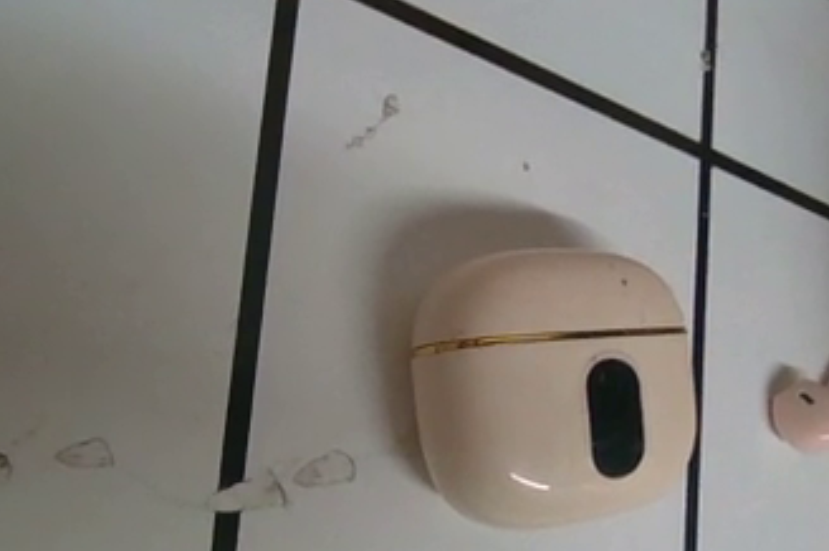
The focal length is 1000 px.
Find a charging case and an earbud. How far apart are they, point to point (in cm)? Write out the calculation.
Charging case: at (552, 355), depth ≈ 15.3 cm
Earbud: at (810, 413), depth ≈ 21.7 cm
Offset in the image plane ≈ 6.2 cm
Depth offset = 21.7 − 15.3 = 6.4 cm
Distance = √(offset in the image plane² + depth offset²) = √(6.2² + 6.4²) = 8.9 cm
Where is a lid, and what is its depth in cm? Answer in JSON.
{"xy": [539, 291], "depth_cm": 15.5}
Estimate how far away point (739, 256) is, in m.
0.219
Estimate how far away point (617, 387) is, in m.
0.160
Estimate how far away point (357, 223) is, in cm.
16.0
